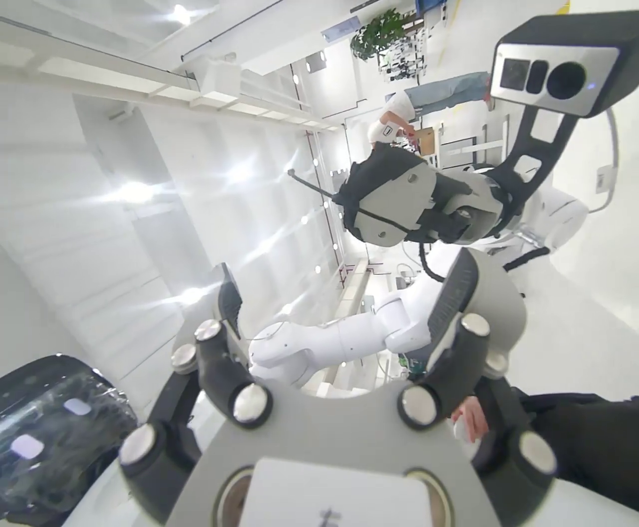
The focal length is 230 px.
Could you check which is nearer to the camera, the surface at 98,220 or the surface at 305,122?
The surface at 98,220.
Is the surface at 274,103 more than 300 cm from where the picture was taken?
Yes.
Distance of the surface at 115,156 from the lens?
388 cm.
How far off is the surface at 298,154 from whoever took this picture?
659 cm.
Estimate the distance from the camera to the surface at 286,295.
590 cm.
how far away is the surface at 98,220 from the surface at 115,156
114 cm.
Looking at this photo, what's the depth of the surface at 301,192?
655 cm.
